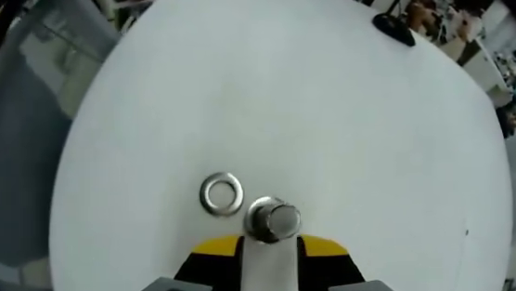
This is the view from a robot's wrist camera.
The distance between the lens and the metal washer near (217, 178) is six inches.
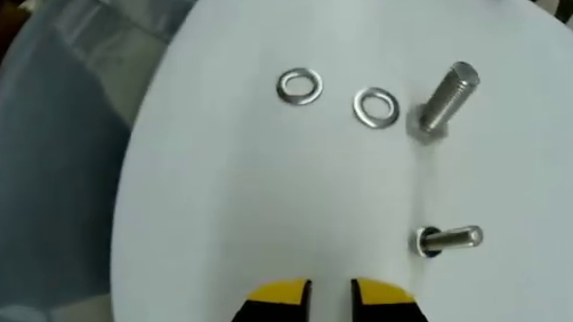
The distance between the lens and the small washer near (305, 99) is seven inches.
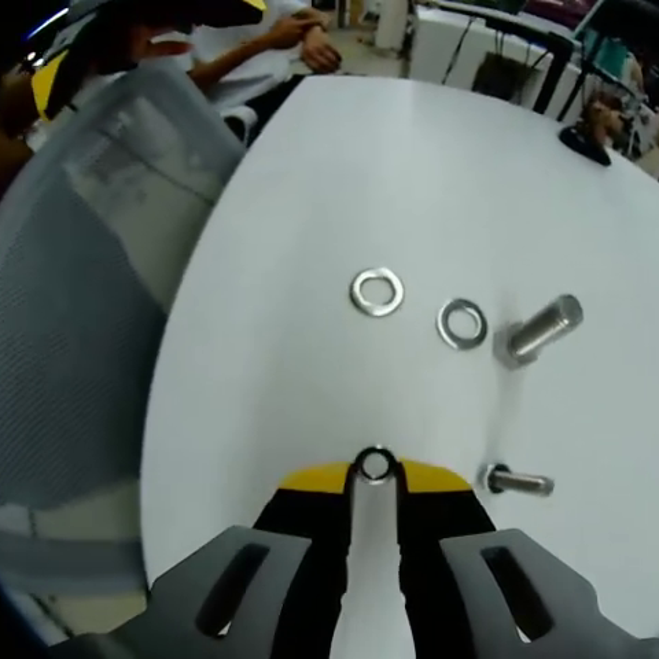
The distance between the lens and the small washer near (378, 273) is eight inches.
